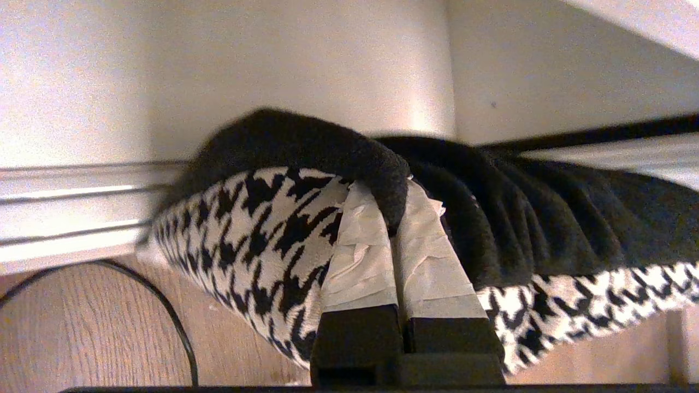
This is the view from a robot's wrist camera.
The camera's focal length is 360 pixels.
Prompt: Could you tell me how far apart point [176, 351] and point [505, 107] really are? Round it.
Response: They're about 67 cm apart.

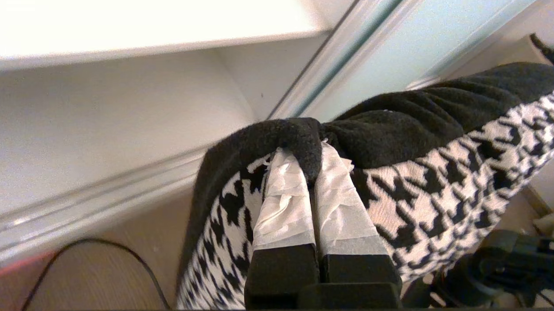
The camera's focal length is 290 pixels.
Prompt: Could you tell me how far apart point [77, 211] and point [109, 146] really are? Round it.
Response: They're about 20 cm apart.

